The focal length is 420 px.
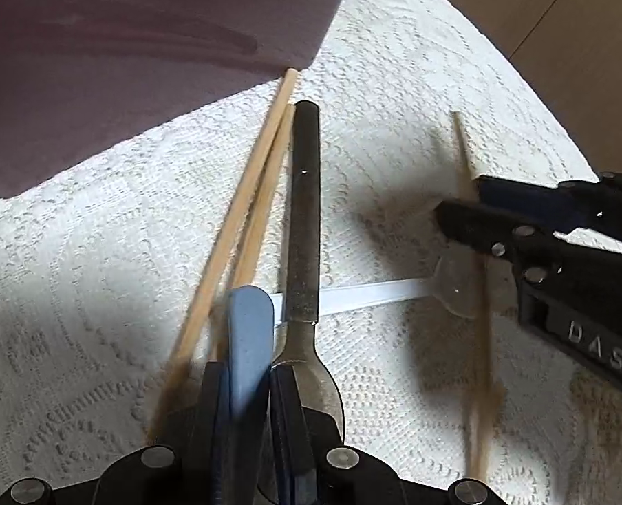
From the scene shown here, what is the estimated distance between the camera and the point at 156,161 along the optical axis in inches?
6.19

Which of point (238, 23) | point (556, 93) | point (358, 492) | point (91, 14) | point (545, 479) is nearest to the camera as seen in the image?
point (358, 492)

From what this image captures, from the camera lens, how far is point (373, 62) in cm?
22.3

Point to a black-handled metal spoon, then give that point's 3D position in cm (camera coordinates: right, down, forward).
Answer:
(305,239), at (-0.2, -0.5, 16.2)

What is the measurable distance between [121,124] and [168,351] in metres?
0.088

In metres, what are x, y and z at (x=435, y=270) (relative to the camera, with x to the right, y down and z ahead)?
(0.055, 0.008, 0.181)

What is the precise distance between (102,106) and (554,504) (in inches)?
10.40

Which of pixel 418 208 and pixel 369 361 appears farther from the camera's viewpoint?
pixel 418 208

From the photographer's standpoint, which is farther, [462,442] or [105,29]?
[462,442]

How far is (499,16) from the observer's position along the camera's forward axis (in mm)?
685

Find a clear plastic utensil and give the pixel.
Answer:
[369,295]

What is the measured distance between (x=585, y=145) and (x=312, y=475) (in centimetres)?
90.2

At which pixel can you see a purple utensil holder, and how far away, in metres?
(121,25), 0.104 metres

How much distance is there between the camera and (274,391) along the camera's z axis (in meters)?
0.103

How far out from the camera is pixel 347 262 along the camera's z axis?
168 millimetres

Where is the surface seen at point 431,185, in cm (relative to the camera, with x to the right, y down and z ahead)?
(5.9, -3.2, 19.9)

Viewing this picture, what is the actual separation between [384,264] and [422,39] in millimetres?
172

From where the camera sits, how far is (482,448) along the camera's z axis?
15.7 centimetres

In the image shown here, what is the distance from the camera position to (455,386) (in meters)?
0.163

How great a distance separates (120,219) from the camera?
144 millimetres
